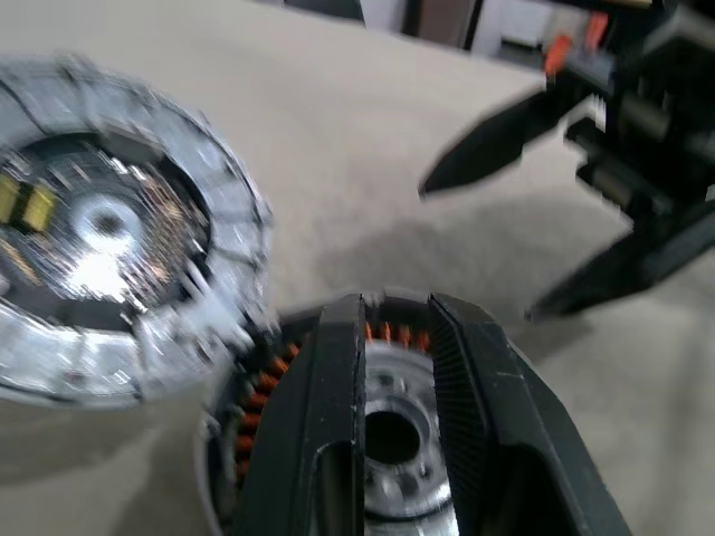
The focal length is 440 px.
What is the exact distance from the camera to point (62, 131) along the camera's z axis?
0.107 metres

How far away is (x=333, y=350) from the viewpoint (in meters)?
0.072

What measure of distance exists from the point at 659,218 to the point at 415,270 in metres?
0.097

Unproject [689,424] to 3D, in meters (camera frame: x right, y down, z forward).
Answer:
(0.117, 0.055, 0.154)

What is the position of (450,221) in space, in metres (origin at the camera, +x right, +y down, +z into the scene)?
(0.050, -0.026, 0.237)

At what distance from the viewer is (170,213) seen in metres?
0.118

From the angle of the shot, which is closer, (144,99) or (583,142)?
(144,99)

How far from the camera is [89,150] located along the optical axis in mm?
111

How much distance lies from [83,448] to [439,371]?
0.359 feet

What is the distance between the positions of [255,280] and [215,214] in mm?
21

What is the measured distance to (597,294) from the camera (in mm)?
142

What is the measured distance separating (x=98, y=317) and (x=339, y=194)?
0.527ft

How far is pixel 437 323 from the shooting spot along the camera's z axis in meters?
0.086

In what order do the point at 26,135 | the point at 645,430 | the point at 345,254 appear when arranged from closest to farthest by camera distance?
the point at 26,135, the point at 645,430, the point at 345,254

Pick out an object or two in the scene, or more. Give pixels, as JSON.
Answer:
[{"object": "housing", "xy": [251, 413]}]

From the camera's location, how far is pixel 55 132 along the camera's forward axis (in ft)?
0.348

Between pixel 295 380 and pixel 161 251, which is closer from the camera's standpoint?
pixel 295 380

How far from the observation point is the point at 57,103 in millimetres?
106
